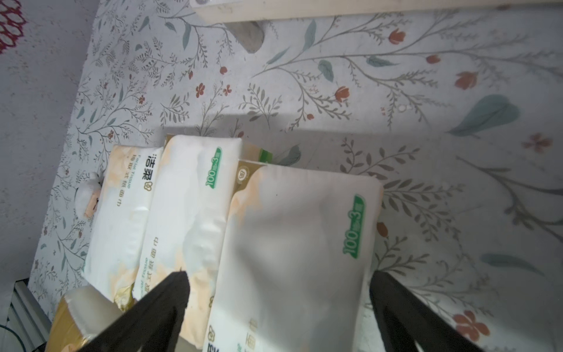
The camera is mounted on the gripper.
From the fingertips, how would one move along the gripper's axes to arrive at the white tissue pack at pixel 296,257?

right 0.8 cm, up 0.4 cm and forward 1.2 cm

